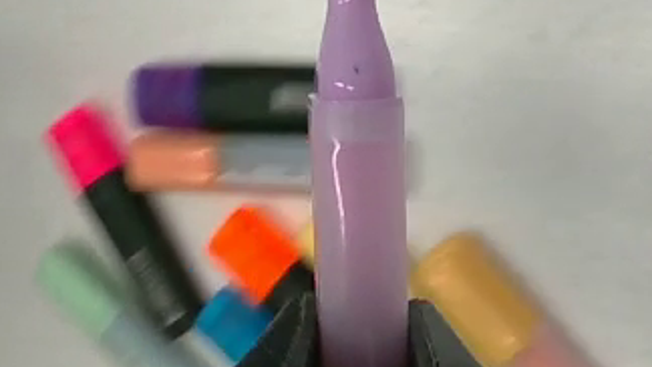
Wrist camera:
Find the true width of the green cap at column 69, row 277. 26 millimetres
